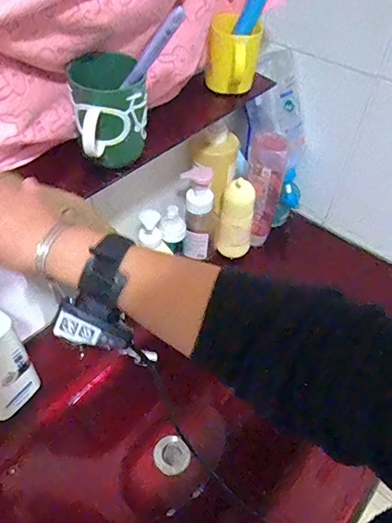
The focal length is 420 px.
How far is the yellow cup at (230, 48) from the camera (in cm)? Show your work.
Endpoints: (236, 13), (220, 95)
Actual size ≈ 11.4 cm
Size in the image = √((236 − 220)² + (95 − 13)²) = 84 px
Depth = focal length × actual size ÷ size in the image = 420 × 11.4 ÷ 84 = 57.0 cm
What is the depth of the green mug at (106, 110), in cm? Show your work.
Endpoints: (99, 52), (120, 170)
Actual size ≈ 12.7 cm
Size in the image = √((120 − 99)² + (170 − 52)²) = 120 px
Depth = focal length × actual size ÷ size in the image = 420 × 12.7 ÷ 120 = 44.5 cm
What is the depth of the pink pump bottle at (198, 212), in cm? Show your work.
Endpoints: (198, 164), (200, 260)
Actual size ≈ 16.6 cm
Size in the image = √((200 − 198)² + (260 − 164)²) = 96 px
Depth = focal length × actual size ÷ size in the image = 420 × 16.6 ÷ 96 = 72.6 cm
